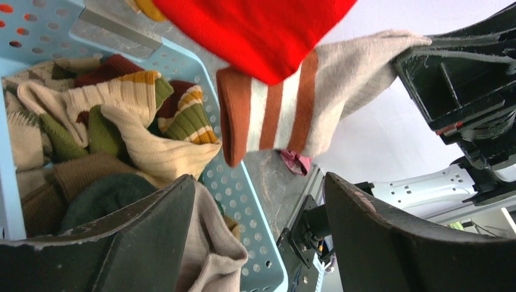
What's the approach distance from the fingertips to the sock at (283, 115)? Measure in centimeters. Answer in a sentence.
The forward distance from the fingertips along the approach axis to the sock at (283, 115) is 4 centimetres.
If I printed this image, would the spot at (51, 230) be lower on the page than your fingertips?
Yep.
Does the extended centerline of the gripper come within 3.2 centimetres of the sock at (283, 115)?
yep
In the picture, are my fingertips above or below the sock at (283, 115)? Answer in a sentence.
In the picture, the fingertips are below the sock at (283, 115).
